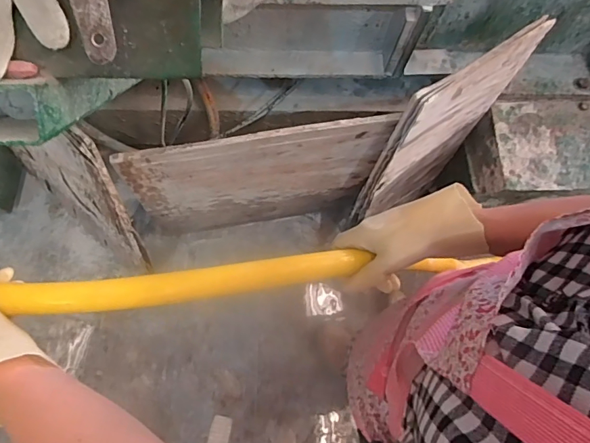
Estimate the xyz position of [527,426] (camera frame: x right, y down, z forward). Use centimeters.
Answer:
(9.9, 8.7, 21.2)

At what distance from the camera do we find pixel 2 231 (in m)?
1.238

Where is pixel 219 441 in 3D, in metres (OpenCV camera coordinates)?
(-0.143, 0.392, 0.836)

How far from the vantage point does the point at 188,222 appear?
119.0 centimetres

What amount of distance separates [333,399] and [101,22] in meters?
1.171

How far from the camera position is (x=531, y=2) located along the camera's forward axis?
929 millimetres

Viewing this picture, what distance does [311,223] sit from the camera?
1.331 m

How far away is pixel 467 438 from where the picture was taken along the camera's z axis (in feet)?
0.765

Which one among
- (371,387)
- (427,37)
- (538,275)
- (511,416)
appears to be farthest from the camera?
(427,37)

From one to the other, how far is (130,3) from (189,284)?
0.834 ft

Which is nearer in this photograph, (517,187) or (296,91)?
(517,187)

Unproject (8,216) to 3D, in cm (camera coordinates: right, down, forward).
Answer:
(-86.8, -1.8, 124.1)

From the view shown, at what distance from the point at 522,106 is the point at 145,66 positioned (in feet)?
3.317

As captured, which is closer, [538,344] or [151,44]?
[538,344]

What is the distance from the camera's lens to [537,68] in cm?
109.1

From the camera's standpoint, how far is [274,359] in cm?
123.7

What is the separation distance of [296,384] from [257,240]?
1.321 feet

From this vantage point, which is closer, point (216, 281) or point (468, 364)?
point (468, 364)

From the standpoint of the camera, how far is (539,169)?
106.0 cm

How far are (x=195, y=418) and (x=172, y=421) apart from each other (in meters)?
0.060

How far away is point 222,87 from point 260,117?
134 millimetres

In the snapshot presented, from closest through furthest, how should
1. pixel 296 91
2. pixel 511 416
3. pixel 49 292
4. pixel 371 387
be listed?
pixel 511 416, pixel 49 292, pixel 371 387, pixel 296 91

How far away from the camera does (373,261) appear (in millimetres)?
476
